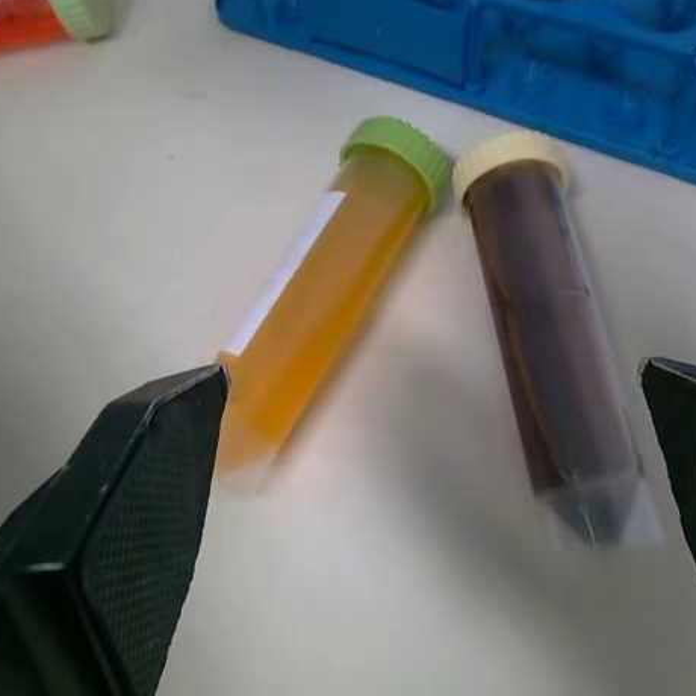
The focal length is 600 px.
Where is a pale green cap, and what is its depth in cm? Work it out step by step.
Position in the image: (391, 135)
Endpoints: (355, 129), (445, 185)
Size in the image = sqrt((445 - 355)**2 + (185 - 129)**2) = 106 px
True size ~ 3.4 cm
Depth = focal length * true size / size in the image = 600 * 3.4 / 106 = 19.2 cm
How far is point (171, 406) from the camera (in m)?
0.077
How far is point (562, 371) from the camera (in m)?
0.155
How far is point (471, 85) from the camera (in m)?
0.219
